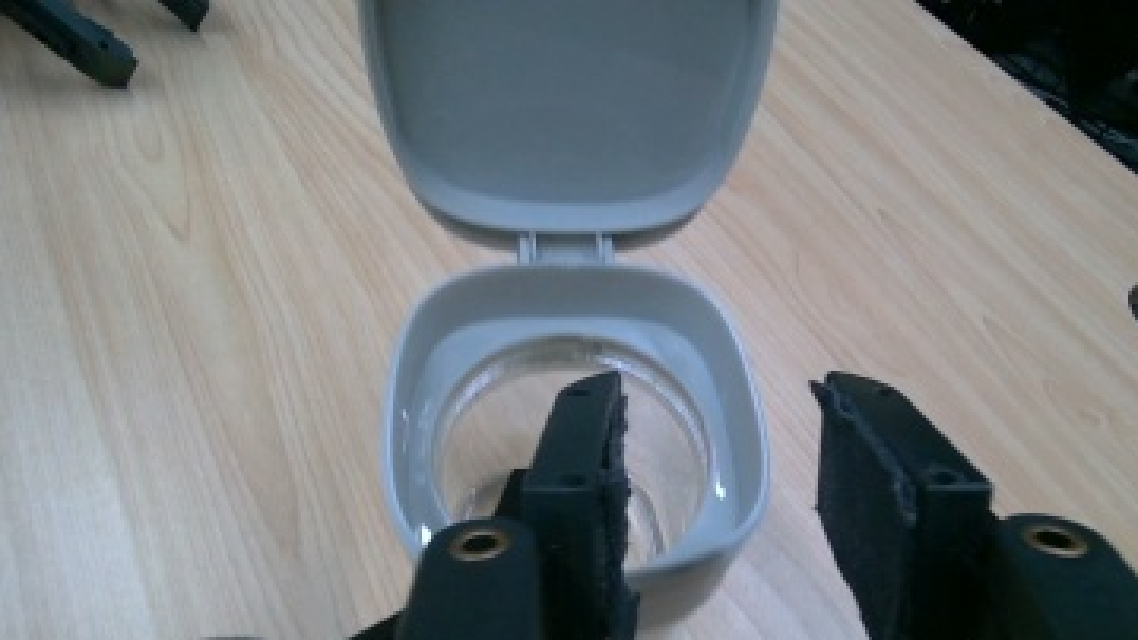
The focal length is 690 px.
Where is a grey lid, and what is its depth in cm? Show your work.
Position in the image: (565, 106)
Endpoints: (381, 117), (749, 117)
Span in pixels = 749 - 381 = 368 px
True span ≈ 7.4 cm
Distance = focal length · true span / span in pixels = 690 · 7.4 / 368 = 13.9 cm
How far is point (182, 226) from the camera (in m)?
0.272
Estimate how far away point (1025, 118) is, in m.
0.425
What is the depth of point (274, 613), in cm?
20.1
